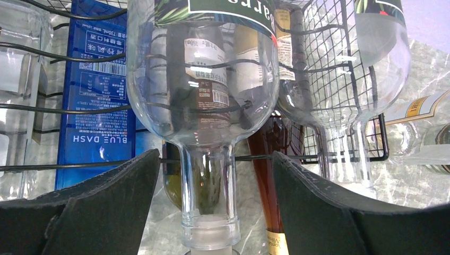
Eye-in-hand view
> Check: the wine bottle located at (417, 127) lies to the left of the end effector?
No
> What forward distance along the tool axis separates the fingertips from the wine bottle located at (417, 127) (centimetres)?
14.9 cm or so.
